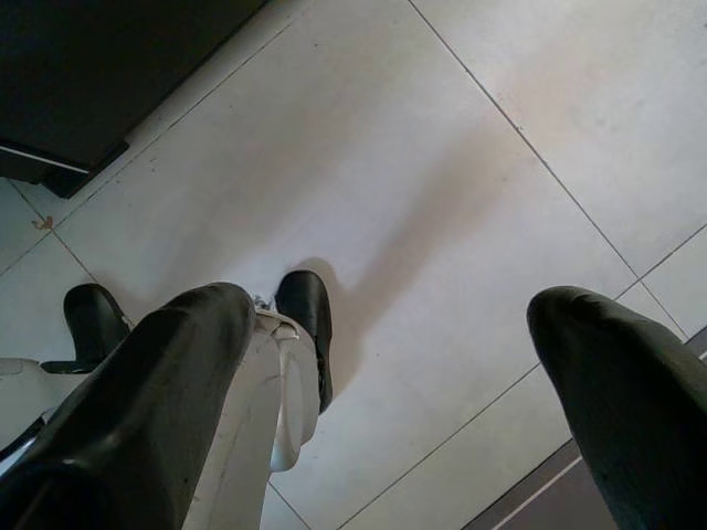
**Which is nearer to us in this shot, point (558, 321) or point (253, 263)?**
Point (558, 321).

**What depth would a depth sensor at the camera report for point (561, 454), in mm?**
Roughly 616 mm.

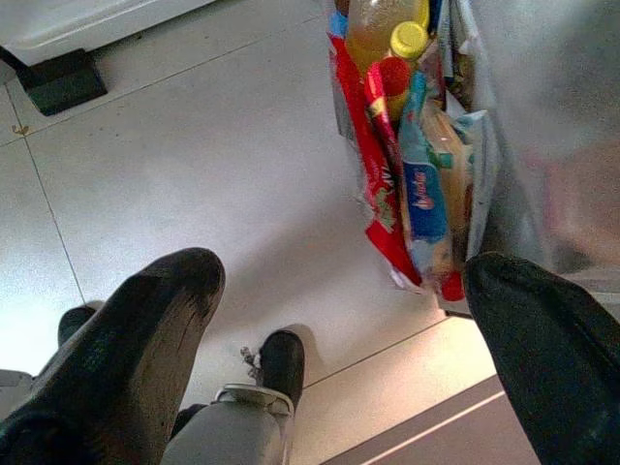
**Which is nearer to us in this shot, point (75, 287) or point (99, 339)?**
Point (99, 339).

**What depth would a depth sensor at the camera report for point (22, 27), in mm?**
Roughly 577 mm.

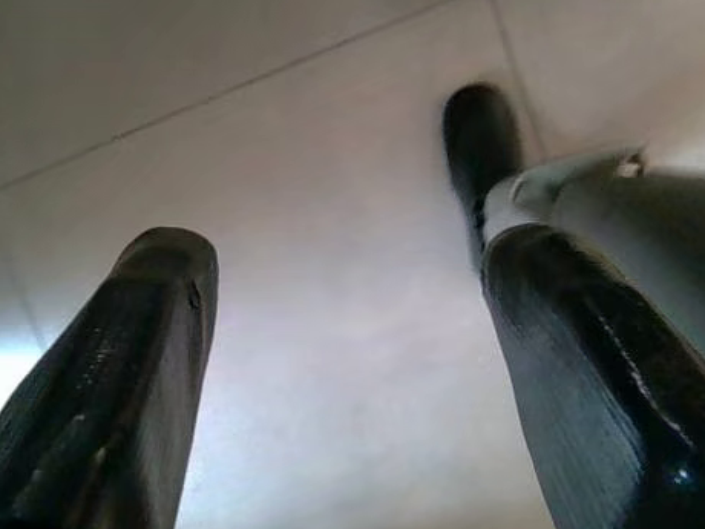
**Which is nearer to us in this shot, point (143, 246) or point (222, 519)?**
Point (143, 246).

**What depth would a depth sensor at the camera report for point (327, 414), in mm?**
Roughly 669 mm.

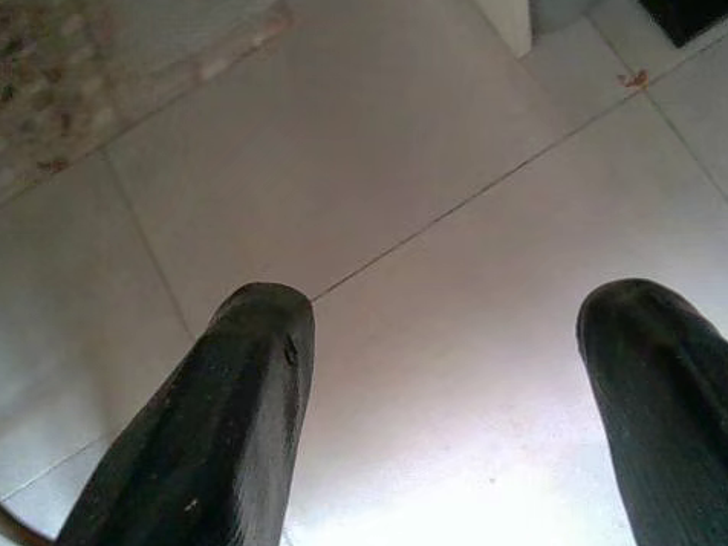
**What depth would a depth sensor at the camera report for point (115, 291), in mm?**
Roughly 811 mm.

